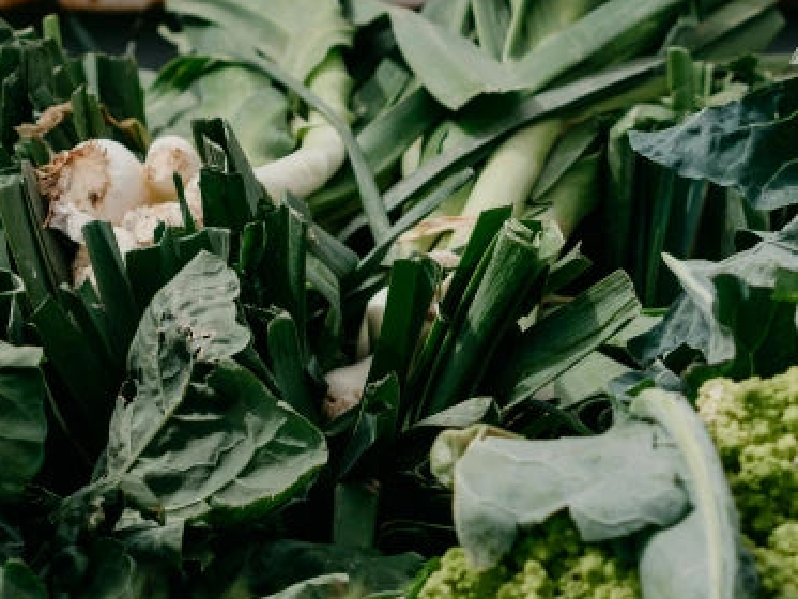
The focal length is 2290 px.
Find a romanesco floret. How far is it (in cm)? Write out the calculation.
Pixel: (535, 591)
Endpoints: (420, 595), (636, 587)
Apparent span = sqrt((636 - 420)^2 + (595 - 587)^2) = 216 px
Real span ≈ 10.8 cm
Depth = focal length * real span / apparent span = 2290 * 10.8 / 216 = 114.5 cm
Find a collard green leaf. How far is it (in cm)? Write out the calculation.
Pixel: (206, 409)
Endpoints: (170, 283), (238, 518)
Apparent span = sqrt((238 - 170)^2 + (518 - 283)^2) = 245 px
Real span ≈ 13.8 cm
Depth = focal length * real span / apparent span = 2290 * 13.8 / 245 = 129.0 cm
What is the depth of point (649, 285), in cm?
154.0
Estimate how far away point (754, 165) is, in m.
1.378
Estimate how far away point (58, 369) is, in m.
1.348
